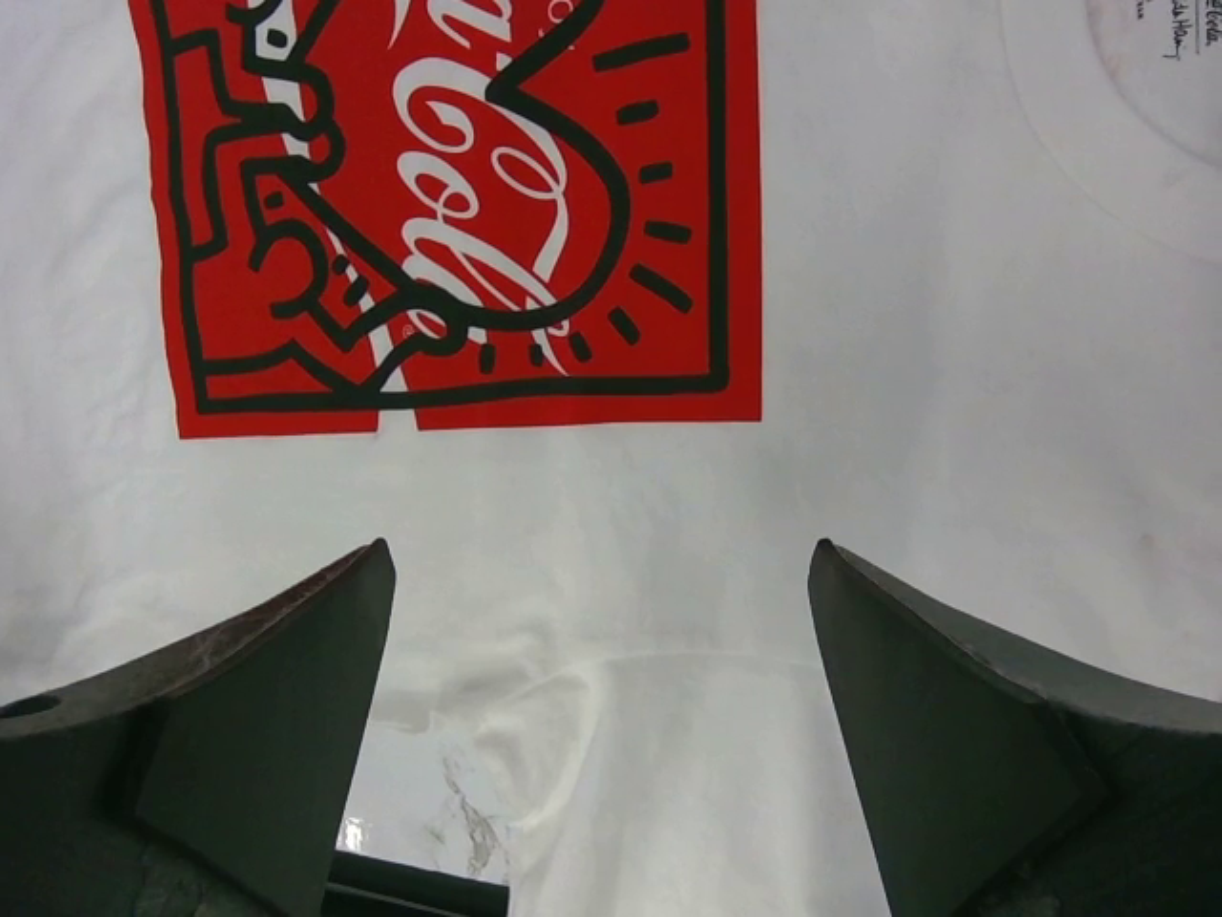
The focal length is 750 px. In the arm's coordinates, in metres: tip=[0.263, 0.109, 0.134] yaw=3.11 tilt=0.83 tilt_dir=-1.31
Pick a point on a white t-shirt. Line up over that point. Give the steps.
White t-shirt: at (995, 176)
Where the gripper would land: (702, 491)
Error right in the picture ~ 0.091 m
Error up in the picture ~ 0.102 m
Picture right, in the arm's axes = (cos(yaw), sin(yaw)) = (cos(3.11), sin(3.11)) = (-1.000, 0.032)
Picture up, in the arm's axes = (-sin(yaw), cos(yaw)) = (-0.032, -1.000)
Move = error right * picture right + error up * picture up = 0.091 * (-1.000, 0.032) + 0.102 * (-0.032, -1.000) = (-0.094, -0.099) m
Goal = tip + move = (0.263, 0.109) + (-0.094, -0.099) = (0.169, 0.010) m
Length of the move = sqrt((-0.094)**2 + (-0.099)**2) = 0.137 m
Lined up to begin with (within 0.02 m)? 0.137 >= 0.02, so no
